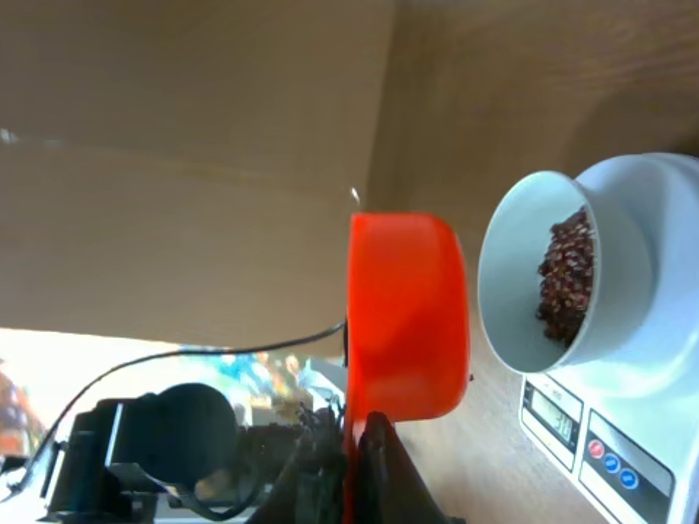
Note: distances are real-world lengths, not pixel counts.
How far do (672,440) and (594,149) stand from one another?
0.213 m

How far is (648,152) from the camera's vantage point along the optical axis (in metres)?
0.306

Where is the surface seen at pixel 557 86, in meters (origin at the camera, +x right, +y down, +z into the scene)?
(0.182, -0.154, 0.409)

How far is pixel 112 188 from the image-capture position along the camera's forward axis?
3.156ft

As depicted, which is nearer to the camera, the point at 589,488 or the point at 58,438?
the point at 589,488

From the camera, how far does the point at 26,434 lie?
2.411 meters

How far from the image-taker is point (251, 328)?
3.561 feet

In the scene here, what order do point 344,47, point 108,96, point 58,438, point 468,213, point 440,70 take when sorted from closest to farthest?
1. point 58,438
2. point 468,213
3. point 440,70
4. point 108,96
5. point 344,47

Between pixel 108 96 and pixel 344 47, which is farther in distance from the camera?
pixel 344 47

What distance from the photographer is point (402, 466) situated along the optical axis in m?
0.069

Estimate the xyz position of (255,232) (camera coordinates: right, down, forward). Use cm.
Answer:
(-20.6, -6.6, 104.5)

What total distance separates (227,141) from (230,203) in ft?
0.419

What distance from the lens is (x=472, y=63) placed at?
1.924 ft

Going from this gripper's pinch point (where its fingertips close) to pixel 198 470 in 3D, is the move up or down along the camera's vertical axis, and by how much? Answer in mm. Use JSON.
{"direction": "down", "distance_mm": 80}

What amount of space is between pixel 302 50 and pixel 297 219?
355mm

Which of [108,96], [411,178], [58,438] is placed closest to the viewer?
[58,438]

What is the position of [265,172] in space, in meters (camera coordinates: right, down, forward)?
(-0.180, -0.193, 1.023)

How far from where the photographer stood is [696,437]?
0.762 feet

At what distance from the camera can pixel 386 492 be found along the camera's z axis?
6.2cm

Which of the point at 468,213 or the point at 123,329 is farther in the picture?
the point at 123,329

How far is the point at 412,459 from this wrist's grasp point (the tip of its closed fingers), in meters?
0.599

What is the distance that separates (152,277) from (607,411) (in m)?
0.929

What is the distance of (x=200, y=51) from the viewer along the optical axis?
0.945m

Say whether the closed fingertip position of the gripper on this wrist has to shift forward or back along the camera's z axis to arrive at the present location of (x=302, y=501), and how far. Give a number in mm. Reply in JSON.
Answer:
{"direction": "back", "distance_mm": 35}

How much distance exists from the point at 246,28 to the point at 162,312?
2.030ft

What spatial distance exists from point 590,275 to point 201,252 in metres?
0.880

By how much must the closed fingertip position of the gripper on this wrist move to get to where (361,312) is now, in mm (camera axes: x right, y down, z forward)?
(1, -23, 12)
